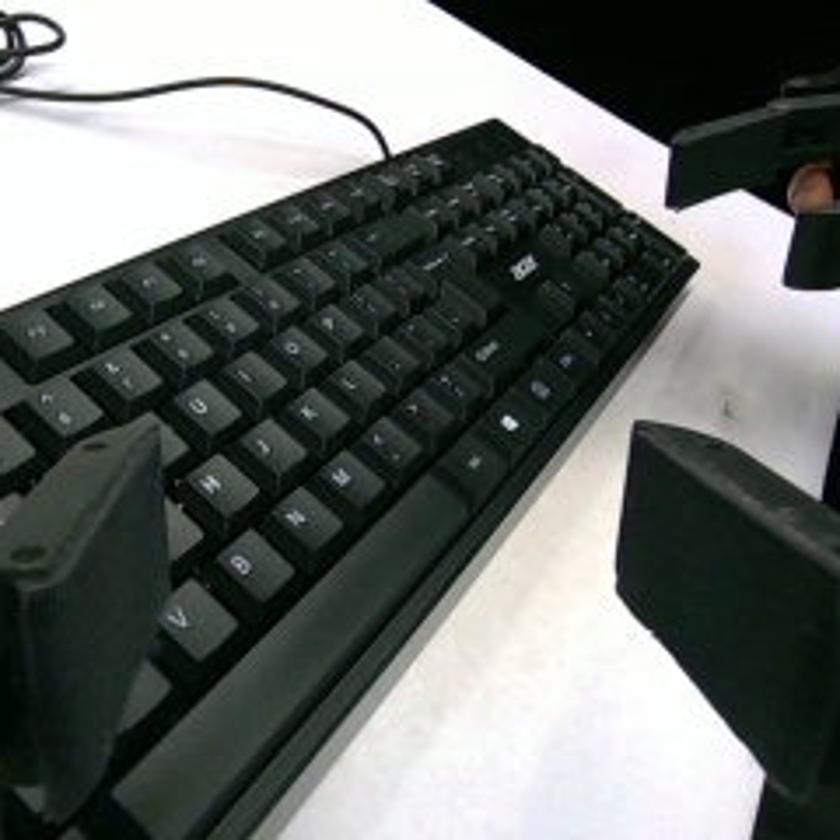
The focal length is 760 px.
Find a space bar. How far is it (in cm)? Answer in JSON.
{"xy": [176, 796], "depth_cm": 13.3}
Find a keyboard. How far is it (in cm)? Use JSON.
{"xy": [365, 344], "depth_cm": 23.4}
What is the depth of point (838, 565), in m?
0.067
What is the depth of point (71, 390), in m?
0.179
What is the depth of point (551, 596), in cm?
21.5
